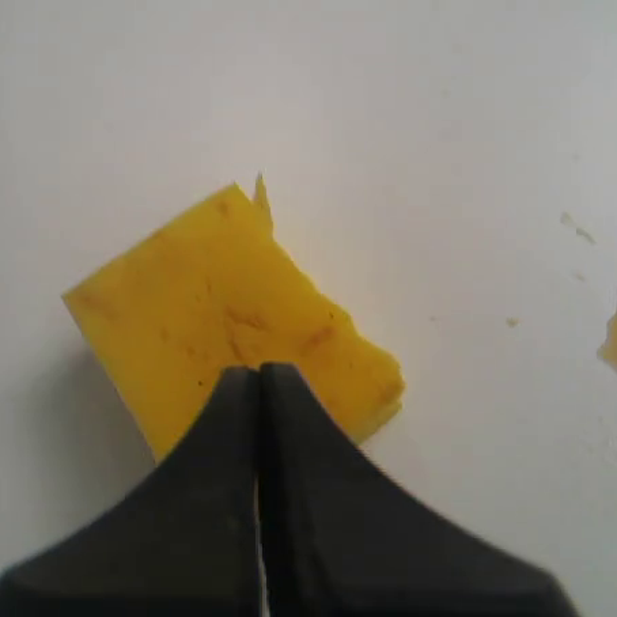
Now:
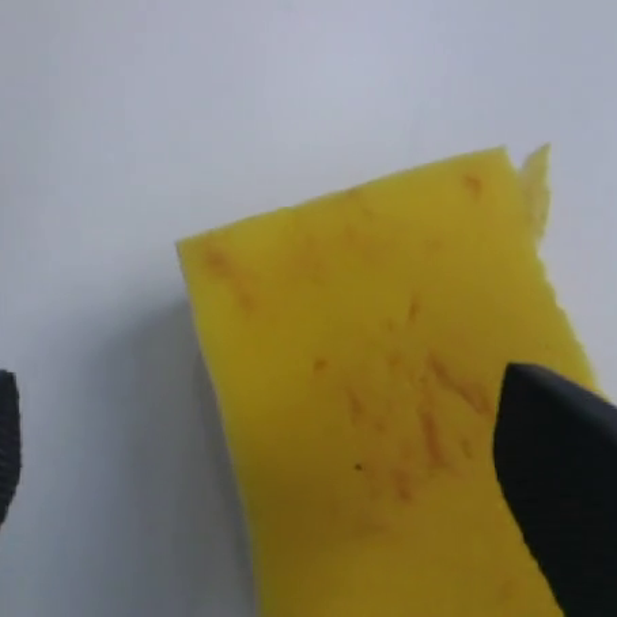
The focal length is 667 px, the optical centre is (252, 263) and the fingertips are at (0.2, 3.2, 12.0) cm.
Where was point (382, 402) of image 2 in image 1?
[204, 343]
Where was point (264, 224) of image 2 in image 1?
[110, 269]
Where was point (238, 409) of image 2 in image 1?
[123, 377]
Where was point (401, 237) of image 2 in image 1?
[190, 249]
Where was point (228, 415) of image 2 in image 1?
[119, 381]
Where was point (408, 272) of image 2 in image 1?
[200, 267]
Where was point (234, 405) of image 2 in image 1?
[120, 376]
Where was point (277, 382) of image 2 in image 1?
[142, 353]
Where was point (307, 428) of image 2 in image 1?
[166, 372]
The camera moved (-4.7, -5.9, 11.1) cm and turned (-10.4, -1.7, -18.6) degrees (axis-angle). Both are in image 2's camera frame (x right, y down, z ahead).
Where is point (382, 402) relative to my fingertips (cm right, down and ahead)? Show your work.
In image 1: (204, 343)
Lens distortion: small
Corrected for the turn = (204, 343) rotated by (10.4, 1.7, 18.6) degrees = (220, 207)
Shift in y = 207 − 402 = -195 px
Pixels from centre = 207 − 263 = -56 px
Depth = (focal length × move down − pixels from centre × move ahead) ÷ shift = (667 × (-5.9) − (-56) × 11.1) ÷ (-195) = (-3935.3 − (-621.6)) ÷ (-195) = -3313.7 ÷ (-195) = 17.0 cm
Right of the camera = (x − centre x) × depth ÷ focal length = (382 − 252) × 17.0 ÷ 667 = 3.3 cm
Down from the camera = (y − centre y) × depth ÷ focal length = (402 − 263) × 17.0 ÷ 667 = 3.5 cm
Offset = (right, down, depth) − fingertips = (3.3, 3.5, 17.0) − (0.2, 3.2, 12.0) = (3.1, 0.3, 5.0) cm
Between the fingers? no
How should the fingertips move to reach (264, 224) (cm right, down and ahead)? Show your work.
In image 1: (110, 269)
Lens distortion: small
Corrected for the turn = (110, 269) rotated by (10.4, 1.7, 18.6) degrees = (153, 106)
Shift in y = 106 − 224 = -118 px
Pixels from centre = 106 − 263 = -157 px
Depth = (focal length × move down − pixels from centre × move ahead) ÷ shift = (667 × (-5.9) − (-157) × 11.1) ÷ (-118) = (-3935.3 − (-1742.7)) ÷ (-118) = -2192.6 ÷ (-118) = 18.6 cm
Right of the camera = (x − centre x) × depth ÷ focal length = (264 − 252) × 18.6 ÷ 667 = 0.3 cm
Down from the camera = (y − centre y) × depth ÷ focal length = (224 − 263) × 18.6 ÷ 667 = -1.1 cm
Offset = (right, down, depth) − fingertips = (0.3, -1.1, 18.6) − (0.2, 3.2, 12.0) = (0.1, -4.3, 6.6) cm
Between the fingers? no
